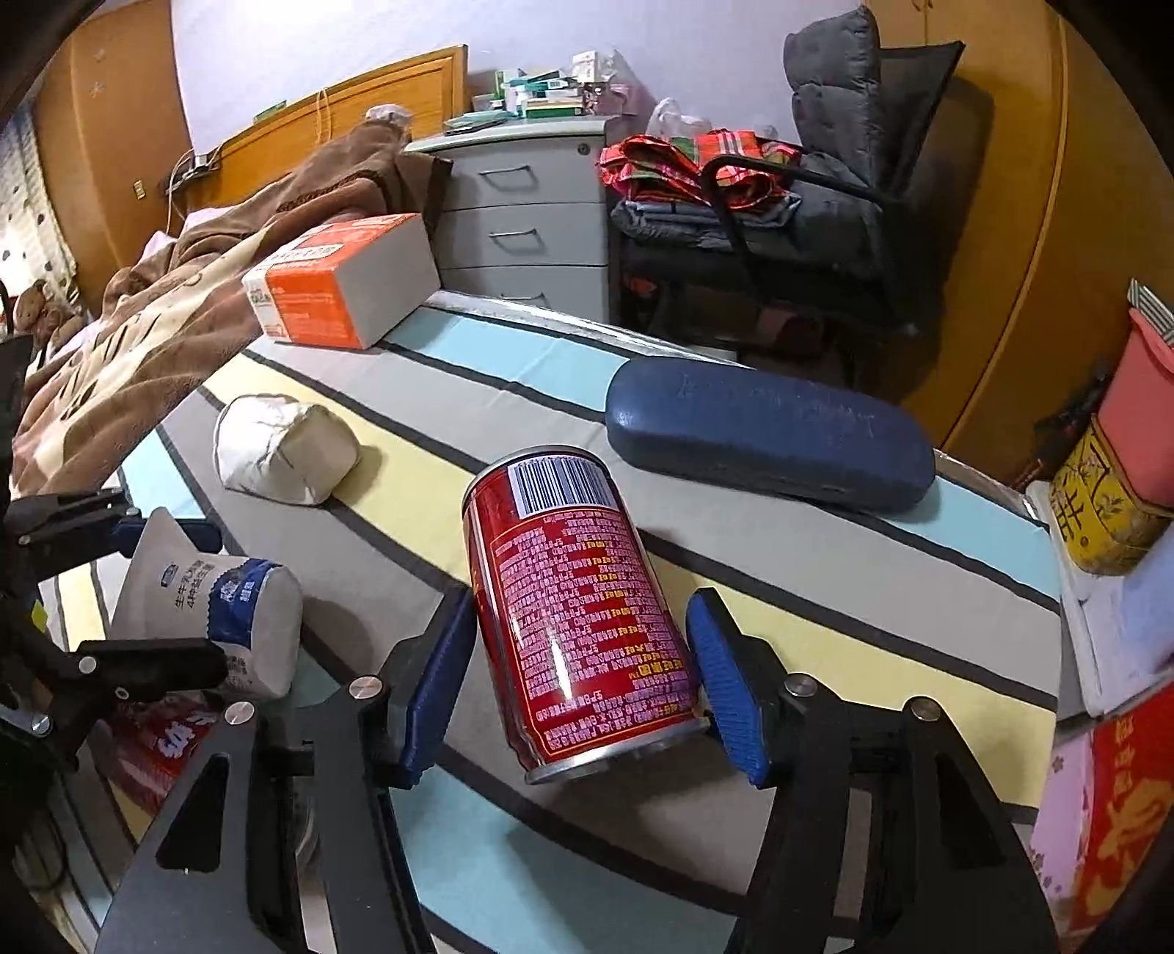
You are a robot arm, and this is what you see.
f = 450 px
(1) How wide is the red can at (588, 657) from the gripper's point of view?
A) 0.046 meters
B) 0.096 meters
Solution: A
